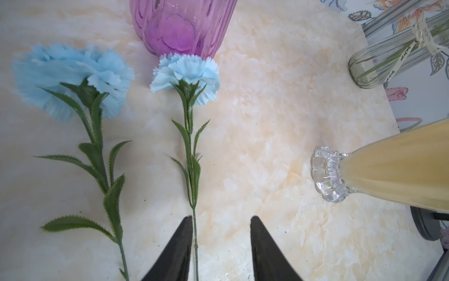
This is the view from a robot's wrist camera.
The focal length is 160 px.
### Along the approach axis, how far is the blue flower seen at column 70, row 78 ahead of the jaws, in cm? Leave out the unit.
5.5

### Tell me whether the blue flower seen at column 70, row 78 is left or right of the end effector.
left

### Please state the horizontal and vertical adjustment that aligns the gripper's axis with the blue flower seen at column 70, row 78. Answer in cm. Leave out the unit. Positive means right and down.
(-10.8, -7.3)

